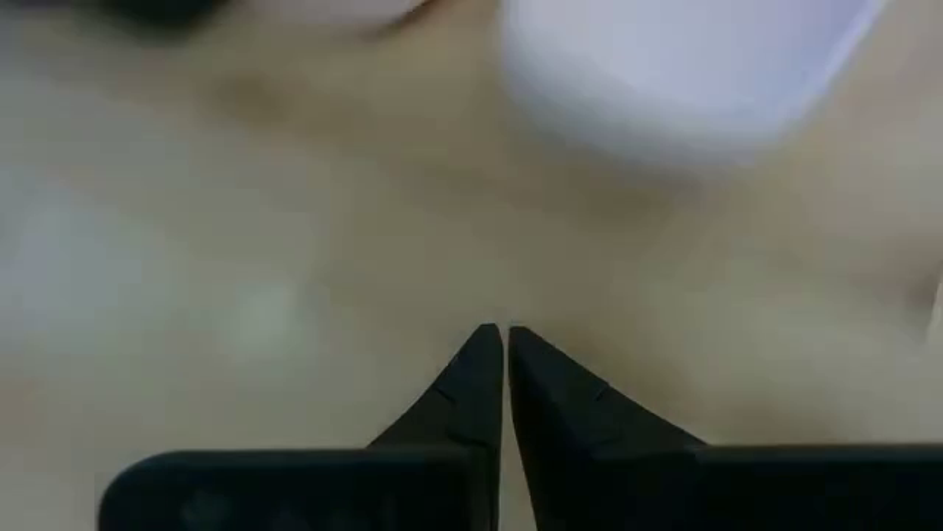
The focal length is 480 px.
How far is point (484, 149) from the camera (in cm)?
13.9
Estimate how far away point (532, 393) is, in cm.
7.9
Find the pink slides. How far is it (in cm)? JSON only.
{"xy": [678, 67], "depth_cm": 13.0}
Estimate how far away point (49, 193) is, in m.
0.17
